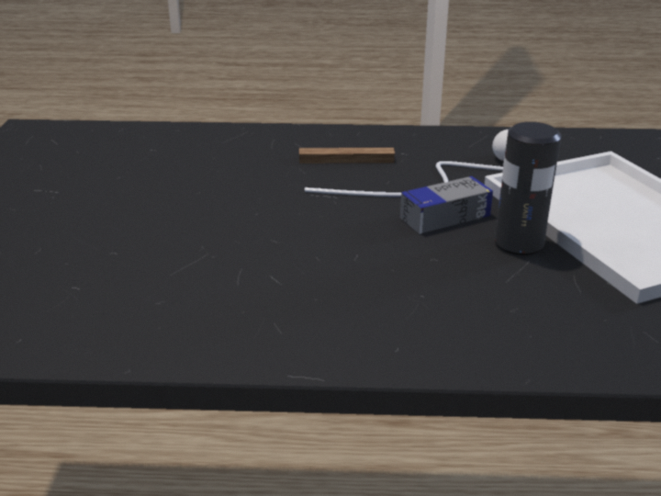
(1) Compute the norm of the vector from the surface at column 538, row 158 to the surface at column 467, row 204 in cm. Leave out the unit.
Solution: 13.0
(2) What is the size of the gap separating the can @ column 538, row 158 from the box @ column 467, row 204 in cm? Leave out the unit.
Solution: 4.1
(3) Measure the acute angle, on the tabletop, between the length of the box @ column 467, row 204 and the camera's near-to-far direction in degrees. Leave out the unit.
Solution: 64
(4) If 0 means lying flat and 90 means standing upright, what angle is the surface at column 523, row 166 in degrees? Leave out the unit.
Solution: 90
